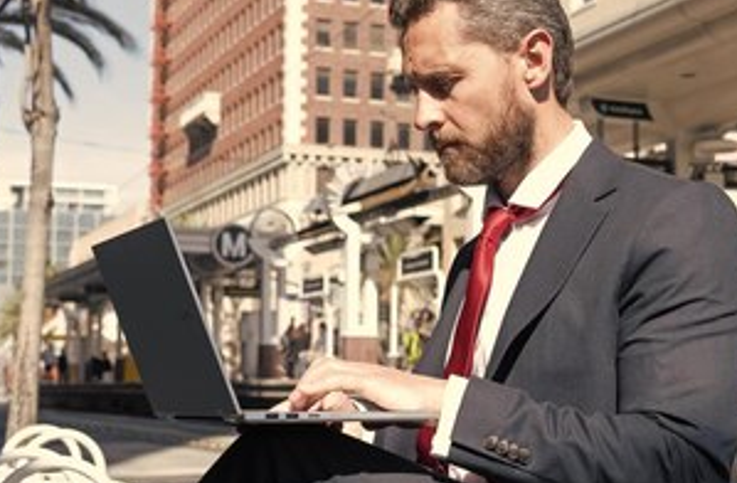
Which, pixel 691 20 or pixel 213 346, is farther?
pixel 691 20

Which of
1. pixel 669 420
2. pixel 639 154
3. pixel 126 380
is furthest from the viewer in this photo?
pixel 126 380

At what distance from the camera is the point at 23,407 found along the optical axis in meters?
7.85

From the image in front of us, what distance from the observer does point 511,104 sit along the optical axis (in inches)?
88.1

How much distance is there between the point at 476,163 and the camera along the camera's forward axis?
7.42ft

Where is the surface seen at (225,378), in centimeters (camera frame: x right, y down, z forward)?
(-18, 17, 185)

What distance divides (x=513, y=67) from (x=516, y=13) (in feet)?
0.28

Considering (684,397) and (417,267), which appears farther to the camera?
(417,267)

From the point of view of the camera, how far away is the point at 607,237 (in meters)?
2.06

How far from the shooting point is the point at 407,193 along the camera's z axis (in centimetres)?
2667

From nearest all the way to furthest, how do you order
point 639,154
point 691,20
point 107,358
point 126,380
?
point 691,20
point 639,154
point 126,380
point 107,358

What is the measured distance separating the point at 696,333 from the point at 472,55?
57 centimetres

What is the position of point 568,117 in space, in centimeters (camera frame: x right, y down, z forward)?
(32, -20, 232)

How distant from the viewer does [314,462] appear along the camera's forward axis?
1945 mm

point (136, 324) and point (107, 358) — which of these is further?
point (107, 358)

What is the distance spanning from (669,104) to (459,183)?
18.5 m

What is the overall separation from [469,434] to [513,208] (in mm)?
518

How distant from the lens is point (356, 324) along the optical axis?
82.6 ft

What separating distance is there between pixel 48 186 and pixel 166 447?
11.4 metres

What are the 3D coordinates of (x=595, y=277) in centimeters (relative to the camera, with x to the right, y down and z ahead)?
(32, 5, 203)

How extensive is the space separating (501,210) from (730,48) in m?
15.4

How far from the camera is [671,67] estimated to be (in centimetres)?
1797

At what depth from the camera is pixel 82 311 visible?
5976cm
